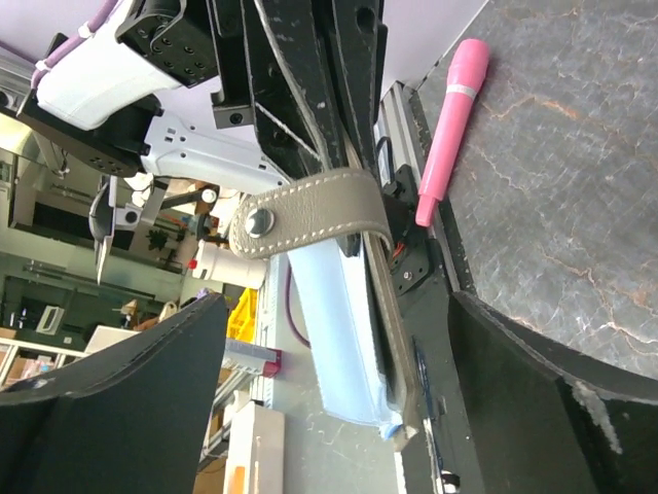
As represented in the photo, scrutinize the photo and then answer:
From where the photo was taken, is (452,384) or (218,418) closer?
(452,384)

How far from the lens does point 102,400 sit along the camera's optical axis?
73 millimetres

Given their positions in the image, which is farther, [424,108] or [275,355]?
[275,355]

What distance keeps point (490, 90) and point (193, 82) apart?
0.376 m

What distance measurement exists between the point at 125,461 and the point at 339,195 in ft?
0.304

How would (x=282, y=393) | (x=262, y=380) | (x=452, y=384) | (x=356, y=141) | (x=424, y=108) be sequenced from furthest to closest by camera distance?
(x=262, y=380) > (x=282, y=393) > (x=424, y=108) > (x=452, y=384) > (x=356, y=141)

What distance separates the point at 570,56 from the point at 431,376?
358 millimetres

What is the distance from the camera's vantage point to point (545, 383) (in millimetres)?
79

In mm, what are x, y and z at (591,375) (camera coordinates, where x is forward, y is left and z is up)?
(78, -47, -23)

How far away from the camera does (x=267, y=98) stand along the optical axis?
188mm

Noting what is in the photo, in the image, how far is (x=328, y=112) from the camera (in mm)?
154

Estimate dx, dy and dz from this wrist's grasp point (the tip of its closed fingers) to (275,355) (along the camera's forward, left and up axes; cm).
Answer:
(68.6, 10.3, -18.6)

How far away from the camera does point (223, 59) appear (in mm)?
196

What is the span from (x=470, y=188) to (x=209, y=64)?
335 millimetres

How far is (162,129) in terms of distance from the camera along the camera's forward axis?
483mm

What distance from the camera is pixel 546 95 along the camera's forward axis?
45.1 centimetres

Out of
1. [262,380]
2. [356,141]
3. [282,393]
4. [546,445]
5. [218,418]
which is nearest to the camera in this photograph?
[546,445]

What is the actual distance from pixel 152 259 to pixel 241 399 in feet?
16.507

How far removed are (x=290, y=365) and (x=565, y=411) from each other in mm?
755

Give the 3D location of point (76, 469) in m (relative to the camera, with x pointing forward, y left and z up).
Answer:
(0.067, 0.038, -0.033)

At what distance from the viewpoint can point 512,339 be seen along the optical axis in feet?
0.324

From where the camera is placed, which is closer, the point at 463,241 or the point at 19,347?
the point at 463,241

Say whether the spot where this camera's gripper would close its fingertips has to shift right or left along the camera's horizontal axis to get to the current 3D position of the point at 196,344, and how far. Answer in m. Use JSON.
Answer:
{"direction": "left", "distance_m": 0.038}

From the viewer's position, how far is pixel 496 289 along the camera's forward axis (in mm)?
432

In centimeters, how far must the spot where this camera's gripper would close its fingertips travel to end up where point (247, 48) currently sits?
10.4

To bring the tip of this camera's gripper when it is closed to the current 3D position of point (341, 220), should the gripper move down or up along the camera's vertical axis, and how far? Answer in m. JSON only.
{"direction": "up", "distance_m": 0.026}

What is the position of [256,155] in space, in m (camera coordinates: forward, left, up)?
(0.514, 0.083, 0.105)
